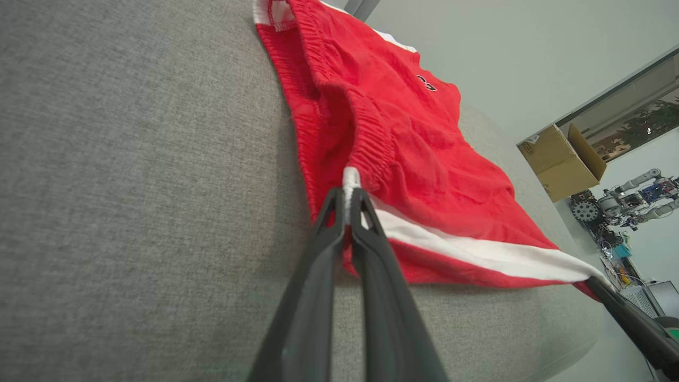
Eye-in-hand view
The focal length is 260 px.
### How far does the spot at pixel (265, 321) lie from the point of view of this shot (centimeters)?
10.6 centimeters

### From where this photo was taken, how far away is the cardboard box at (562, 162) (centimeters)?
100.4 centimeters

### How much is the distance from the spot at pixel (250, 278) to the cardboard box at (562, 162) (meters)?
1.302 meters

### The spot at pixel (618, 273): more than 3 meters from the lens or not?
no

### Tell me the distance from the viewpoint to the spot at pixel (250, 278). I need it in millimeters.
108 millimeters

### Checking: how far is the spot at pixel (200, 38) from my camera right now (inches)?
5.7 inches

